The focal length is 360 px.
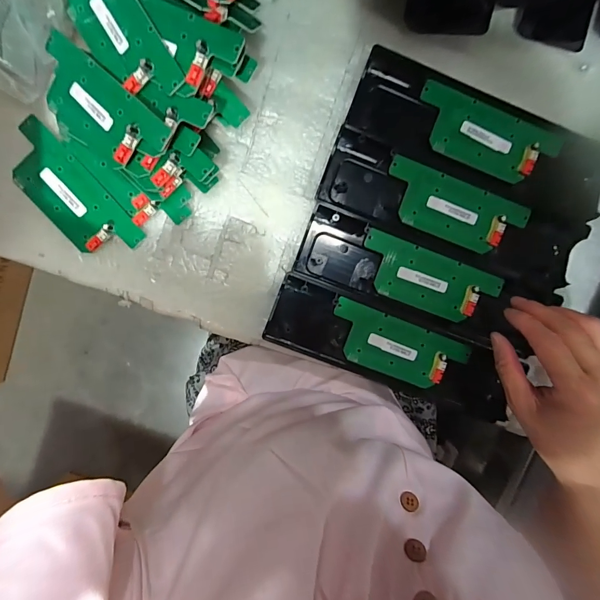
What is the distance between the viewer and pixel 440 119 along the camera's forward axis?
32.5 centimetres

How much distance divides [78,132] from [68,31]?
0.081 meters

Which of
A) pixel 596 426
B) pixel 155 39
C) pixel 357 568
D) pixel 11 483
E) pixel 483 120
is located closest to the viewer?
pixel 357 568

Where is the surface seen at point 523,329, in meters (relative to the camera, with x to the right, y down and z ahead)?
(0.173, 0.023, 0.279)

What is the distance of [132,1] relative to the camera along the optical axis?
0.272 m

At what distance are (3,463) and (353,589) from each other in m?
1.378

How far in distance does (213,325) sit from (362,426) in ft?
0.543

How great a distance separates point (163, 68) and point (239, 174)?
96 millimetres

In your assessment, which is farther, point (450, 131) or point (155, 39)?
point (450, 131)

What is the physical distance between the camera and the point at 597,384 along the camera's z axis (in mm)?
243

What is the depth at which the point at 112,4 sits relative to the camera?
27.8 cm

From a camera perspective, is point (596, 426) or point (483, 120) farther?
point (483, 120)

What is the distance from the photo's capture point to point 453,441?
3.816 ft

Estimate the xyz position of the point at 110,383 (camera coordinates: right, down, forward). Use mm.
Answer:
(-624, 275, 1191)

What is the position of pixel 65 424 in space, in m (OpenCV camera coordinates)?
(-0.757, 0.401, 1.167)

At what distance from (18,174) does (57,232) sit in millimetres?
58

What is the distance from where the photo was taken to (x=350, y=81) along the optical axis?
0.328 metres

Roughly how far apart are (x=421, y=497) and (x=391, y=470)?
0.023m

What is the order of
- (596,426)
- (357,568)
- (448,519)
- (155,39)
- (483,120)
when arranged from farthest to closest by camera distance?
(483,120), (155,39), (596,426), (448,519), (357,568)

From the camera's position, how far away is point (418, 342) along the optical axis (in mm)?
347

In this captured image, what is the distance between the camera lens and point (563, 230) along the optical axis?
1.138ft

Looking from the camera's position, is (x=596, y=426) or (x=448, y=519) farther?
(x=596, y=426)

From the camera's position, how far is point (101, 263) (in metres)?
0.335
